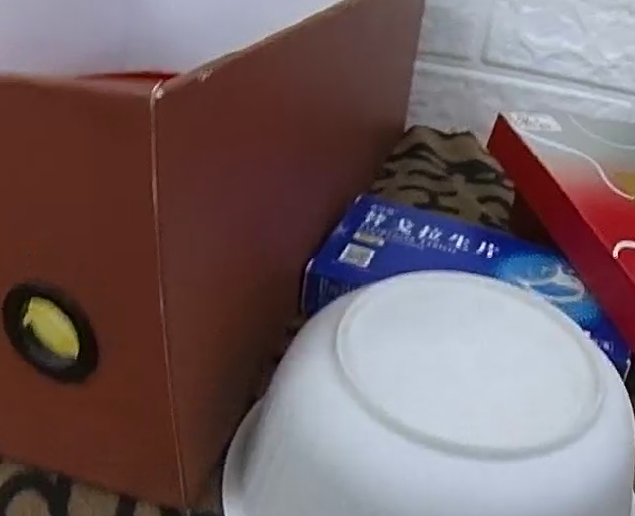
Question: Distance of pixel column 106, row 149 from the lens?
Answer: 5.0 inches.

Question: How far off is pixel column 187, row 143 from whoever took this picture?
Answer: 5.4 inches.

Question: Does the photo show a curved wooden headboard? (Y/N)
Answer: N.

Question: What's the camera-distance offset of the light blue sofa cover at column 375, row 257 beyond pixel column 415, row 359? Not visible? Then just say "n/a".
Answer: n/a

